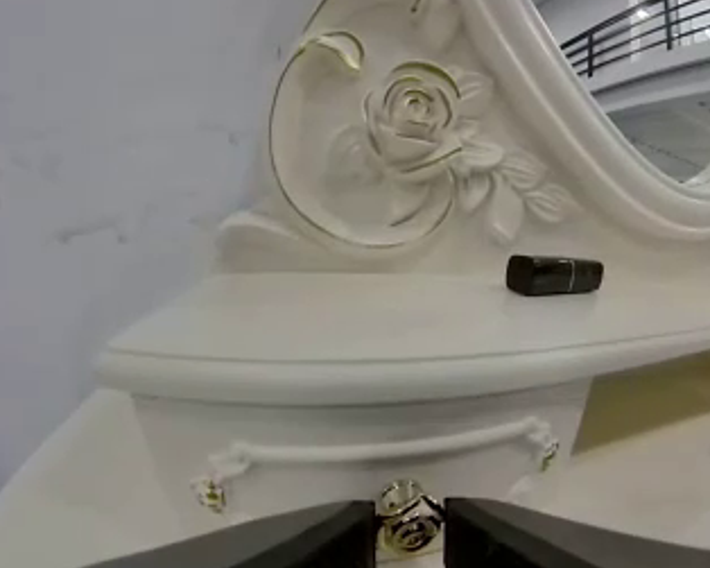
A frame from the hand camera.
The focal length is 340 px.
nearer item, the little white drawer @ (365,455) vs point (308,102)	The little white drawer @ (365,455)
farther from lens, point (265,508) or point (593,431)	Point (593,431)
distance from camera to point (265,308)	145 millimeters
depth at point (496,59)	192 millimeters
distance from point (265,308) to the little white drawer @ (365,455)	74 millimeters
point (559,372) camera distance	97 millimeters
